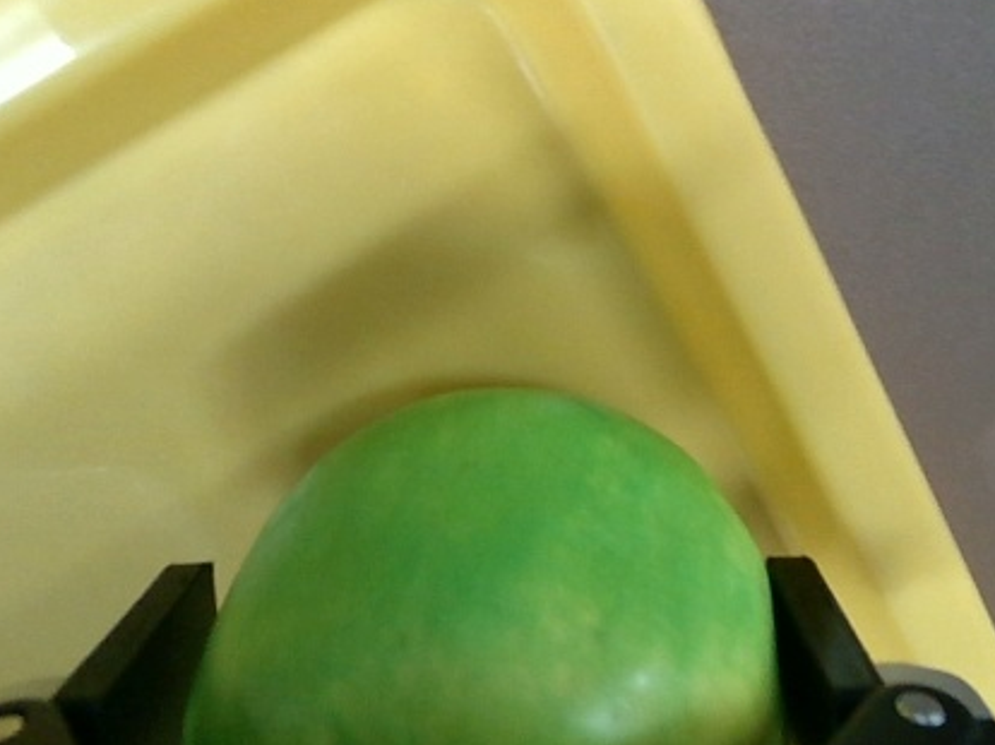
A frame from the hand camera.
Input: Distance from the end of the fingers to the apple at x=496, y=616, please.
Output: 6.4 centimetres
